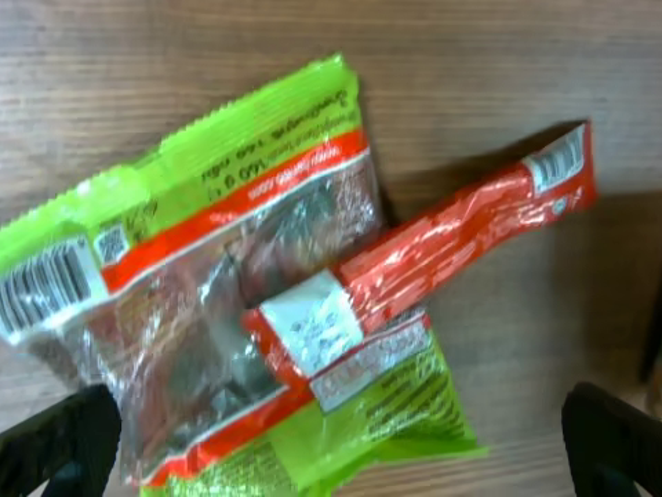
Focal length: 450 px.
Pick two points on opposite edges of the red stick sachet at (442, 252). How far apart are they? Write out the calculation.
Actual span ≈ 13.8 cm
Endpoints: (263, 355), (592, 168)
Span in pixels = √((592 - 263)² + (355 - 168)²) = 378 px
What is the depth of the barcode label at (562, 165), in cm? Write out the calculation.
Actual span ≈ 1.4 cm
Endpoints: (551, 145), (570, 177)
Span in pixels = √((570 - 551)² + (177 - 145)²) = 37 px
Depth = focal length × actual span / span in pixels = 450 × 1.4 / 37 = 17.0 cm
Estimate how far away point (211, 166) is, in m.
0.137
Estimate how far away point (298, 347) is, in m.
0.147
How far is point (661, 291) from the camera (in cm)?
21.3
